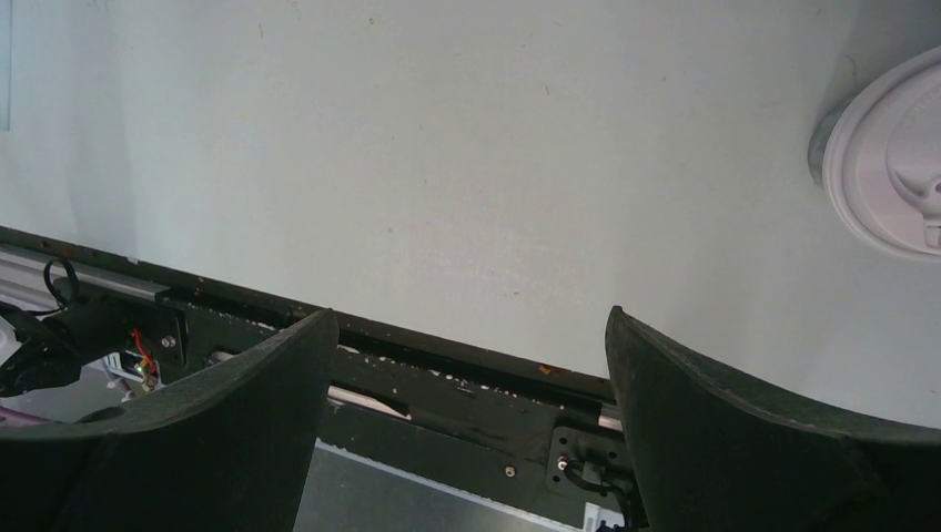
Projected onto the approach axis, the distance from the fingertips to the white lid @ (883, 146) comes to 3 inches.
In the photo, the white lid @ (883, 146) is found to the right of the gripper.
